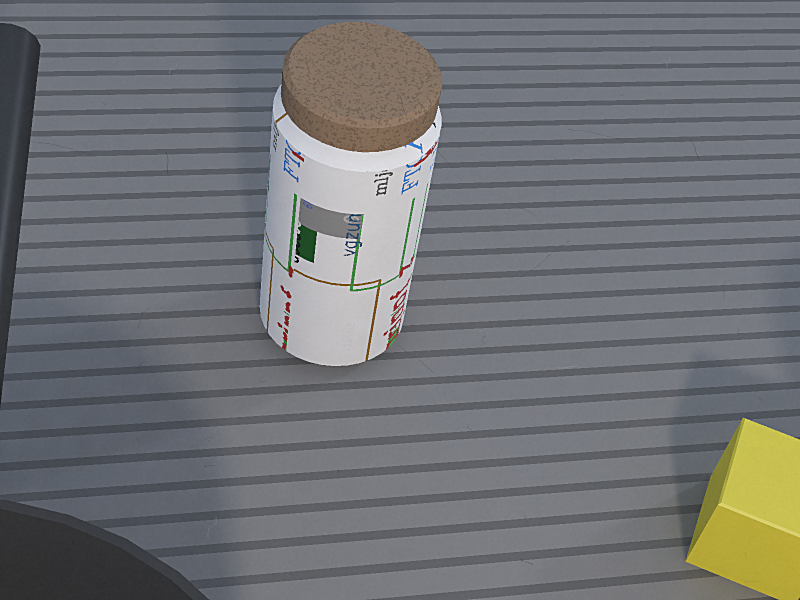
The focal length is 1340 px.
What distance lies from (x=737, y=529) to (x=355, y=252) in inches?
6.75

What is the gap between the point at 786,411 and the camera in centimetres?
56.5

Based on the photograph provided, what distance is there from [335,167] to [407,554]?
0.15m

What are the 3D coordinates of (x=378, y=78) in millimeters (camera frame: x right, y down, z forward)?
(-7, -77, 462)

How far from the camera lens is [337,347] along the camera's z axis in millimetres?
534

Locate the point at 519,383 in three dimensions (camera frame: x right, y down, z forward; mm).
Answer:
(50, 35, 557)

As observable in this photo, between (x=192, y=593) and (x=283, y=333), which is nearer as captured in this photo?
(x=192, y=593)

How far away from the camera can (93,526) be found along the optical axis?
1.185 ft

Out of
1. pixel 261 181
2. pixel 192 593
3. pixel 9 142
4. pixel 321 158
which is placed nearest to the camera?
pixel 192 593

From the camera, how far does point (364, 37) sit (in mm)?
476

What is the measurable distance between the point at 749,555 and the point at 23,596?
25.9 cm

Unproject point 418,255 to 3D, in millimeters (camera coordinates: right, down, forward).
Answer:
(8, -20, 597)

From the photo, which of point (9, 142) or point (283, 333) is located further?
point (283, 333)

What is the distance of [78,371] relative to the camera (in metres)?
0.53

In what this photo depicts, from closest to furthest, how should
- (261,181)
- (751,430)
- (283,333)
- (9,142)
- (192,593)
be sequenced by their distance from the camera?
1. (192,593)
2. (9,142)
3. (751,430)
4. (283,333)
5. (261,181)

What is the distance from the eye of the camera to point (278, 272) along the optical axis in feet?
1.70

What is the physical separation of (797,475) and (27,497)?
0.931 feet

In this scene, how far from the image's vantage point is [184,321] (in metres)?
0.56

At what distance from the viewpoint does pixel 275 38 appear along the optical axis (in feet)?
2.24

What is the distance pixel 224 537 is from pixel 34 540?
131mm

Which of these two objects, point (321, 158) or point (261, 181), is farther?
point (261, 181)

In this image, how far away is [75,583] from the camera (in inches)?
15.07

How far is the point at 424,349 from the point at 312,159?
0.13 m
